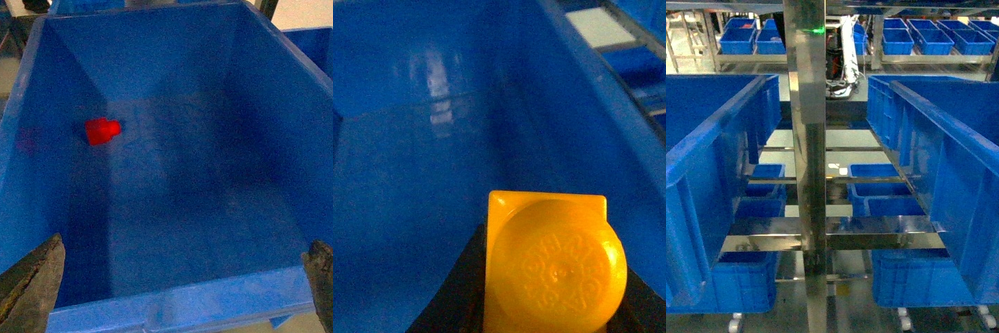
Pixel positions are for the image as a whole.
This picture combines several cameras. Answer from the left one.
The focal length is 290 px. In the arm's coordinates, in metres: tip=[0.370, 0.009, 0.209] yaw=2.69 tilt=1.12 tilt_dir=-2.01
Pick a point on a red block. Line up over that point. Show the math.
Red block: at (102, 130)
Going straight down, the gripper lands at: (177, 295)
Gap right in the picture ≈ -0.118 m
Gap up in the picture ≈ 0.310 m
Picture right, in the arm's axes = (cos(yaw), sin(yaw)) = (cos(2.69), sin(2.69)) = (-0.900, 0.436)
Picture up, in the arm's axes = (-sin(yaw), cos(yaw)) = (-0.436, -0.900)
Move = gap right × picture right + gap up × picture up = -0.118 × (-0.900, 0.436) + 0.310 × (-0.436, -0.900) = (-0.029, -0.330) m
Goal = tip + move = (0.370, 0.009) + (-0.029, -0.330) = (0.341, -0.321) m
Length of the move = √((-0.029)² + (-0.330)²) = 0.331 m
Lined up to begin with (within 0.02 m)? 0.331 ≥ 0.02, so no
